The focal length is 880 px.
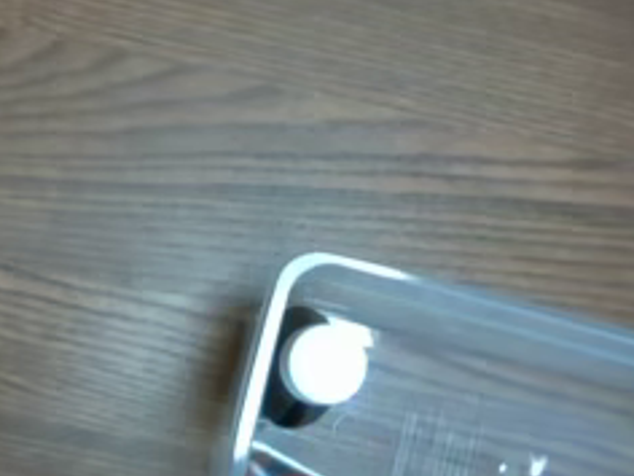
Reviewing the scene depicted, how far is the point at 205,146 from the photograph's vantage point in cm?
45.0

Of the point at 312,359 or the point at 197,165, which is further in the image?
the point at 197,165

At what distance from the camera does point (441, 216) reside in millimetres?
479

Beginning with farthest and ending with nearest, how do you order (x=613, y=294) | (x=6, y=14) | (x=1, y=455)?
1. (x=613, y=294)
2. (x=6, y=14)
3. (x=1, y=455)

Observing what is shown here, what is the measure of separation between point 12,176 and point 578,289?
11.89 inches

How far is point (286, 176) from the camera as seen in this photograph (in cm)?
45.9

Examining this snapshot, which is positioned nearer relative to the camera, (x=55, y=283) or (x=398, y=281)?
(x=55, y=283)

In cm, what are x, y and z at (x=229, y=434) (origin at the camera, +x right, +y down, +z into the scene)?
(-4.4, 9.7, 42.7)

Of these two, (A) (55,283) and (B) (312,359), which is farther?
(A) (55,283)

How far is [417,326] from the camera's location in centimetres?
46.5

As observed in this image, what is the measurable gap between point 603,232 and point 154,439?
0.865 ft

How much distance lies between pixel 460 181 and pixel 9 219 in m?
0.236

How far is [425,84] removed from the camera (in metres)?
0.489

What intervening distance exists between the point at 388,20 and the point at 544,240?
144 mm

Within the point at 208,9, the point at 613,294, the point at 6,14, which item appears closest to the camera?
the point at 6,14

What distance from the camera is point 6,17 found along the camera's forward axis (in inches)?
17.00

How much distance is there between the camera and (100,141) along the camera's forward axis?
0.435m

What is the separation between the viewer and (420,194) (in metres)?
0.478

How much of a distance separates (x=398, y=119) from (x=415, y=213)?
5.1 centimetres

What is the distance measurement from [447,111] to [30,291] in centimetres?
23.9

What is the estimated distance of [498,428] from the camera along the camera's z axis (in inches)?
18.44

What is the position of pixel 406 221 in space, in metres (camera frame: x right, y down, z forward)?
(0.044, -0.008, 0.473)

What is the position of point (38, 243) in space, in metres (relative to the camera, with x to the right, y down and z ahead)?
(-0.138, 0.002, 0.418)
